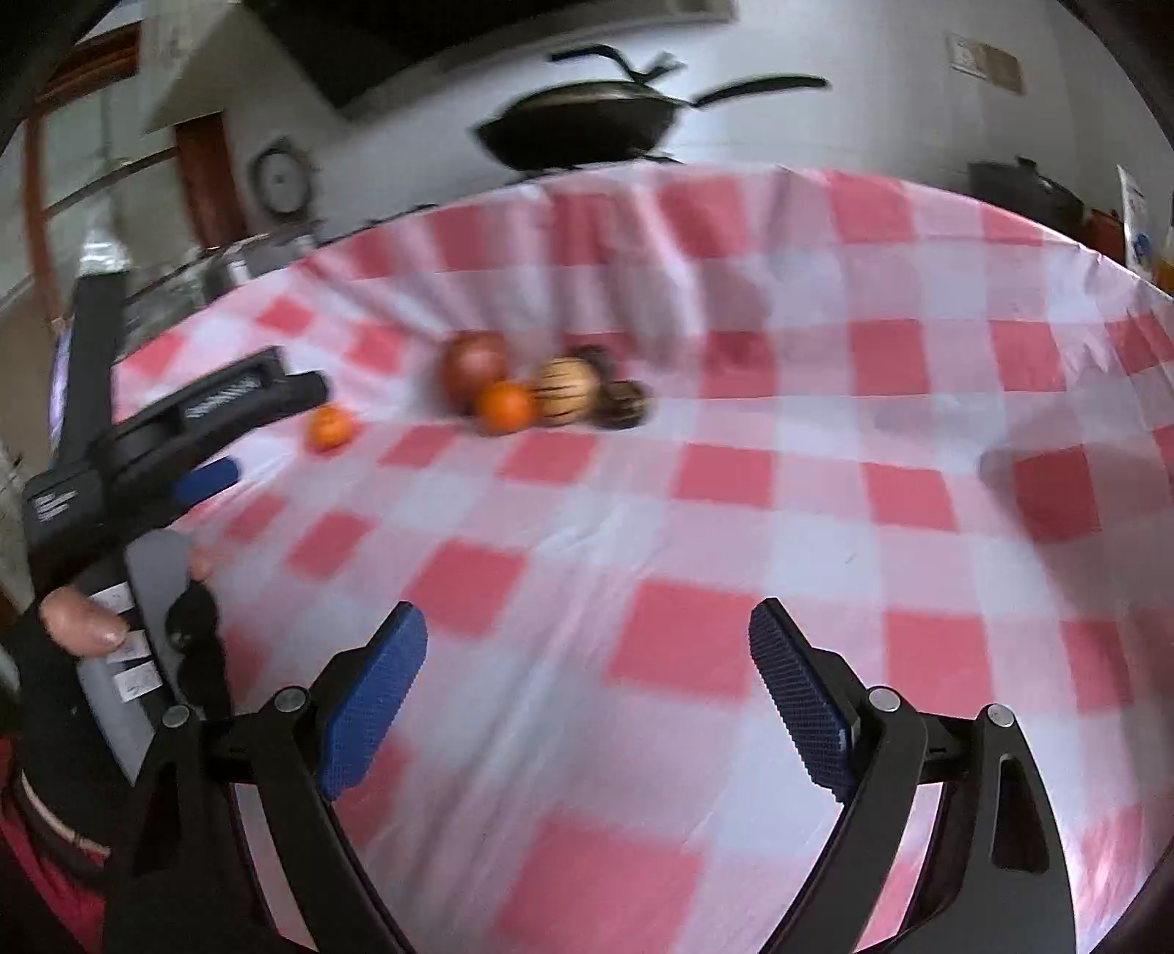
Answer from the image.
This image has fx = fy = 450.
Need to know the nearer one: the black pan near (605, 120) or the red-and-white checked cloth.
Answer: The red-and-white checked cloth.
Tell me how far it is between the red-and-white checked cloth near (910, 428) and the orange near (507, 409). Round it.
Answer: ~28 cm.
Is the width of the orange near (507, 409) above 1.9 cm?
Answer: Yes.
